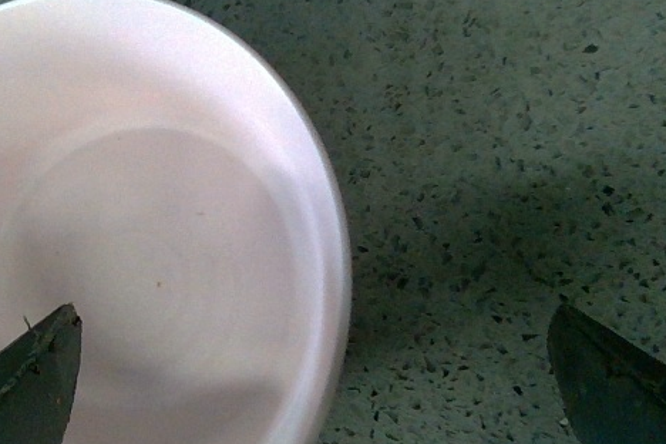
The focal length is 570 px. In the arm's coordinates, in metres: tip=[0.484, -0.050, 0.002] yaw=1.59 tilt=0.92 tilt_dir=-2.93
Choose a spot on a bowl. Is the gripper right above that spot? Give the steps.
Bowl: pixel (88, 148)
Going straight down, the gripper lands at: (312, 321)
Error right in the picture ≈ -0.065 m
Error up in the picture ≈ 0.052 m
Picture right, in the arm's axes = (cos(yaw), sin(yaw)) = (cos(1.59), sin(1.59)) = (-0.019, 1.000)
Picture up, in the arm's axes = (-sin(yaw), cos(yaw)) = (-1.000, -0.019)
Move = error right × picture right + error up × picture up = -0.065 × (-0.019, 1.000) + 0.052 × (-1.000, -0.019) = (-0.051, -0.066) m
New position = tip + move = (0.484, -0.050) + (-0.051, -0.066) = (0.433, -0.116) m
Distance to move = √((-0.051)² + (-0.066)²) = 0.083 m
Lined up (within 0.02 m)? 0.083 ≥ 0.02, so no
